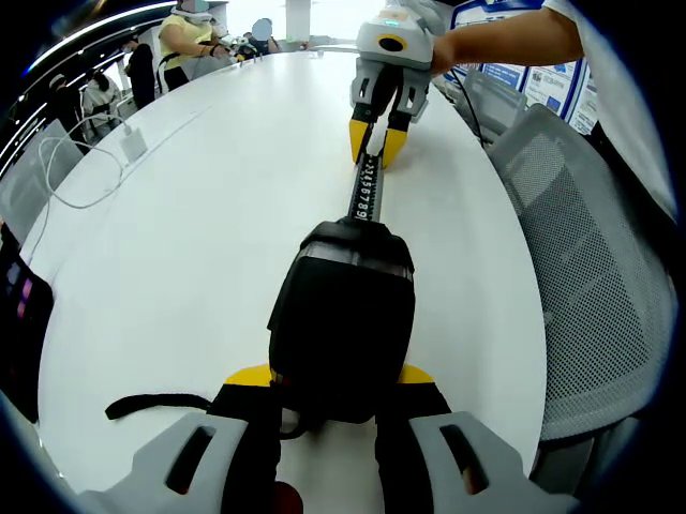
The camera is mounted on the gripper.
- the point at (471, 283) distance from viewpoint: 16.7 cm.
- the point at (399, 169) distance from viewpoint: 24.3 cm.
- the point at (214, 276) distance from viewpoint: 15.8 cm.
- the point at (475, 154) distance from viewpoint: 29.7 cm.
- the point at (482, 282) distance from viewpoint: 16.8 cm.
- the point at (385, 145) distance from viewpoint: 21.3 cm.
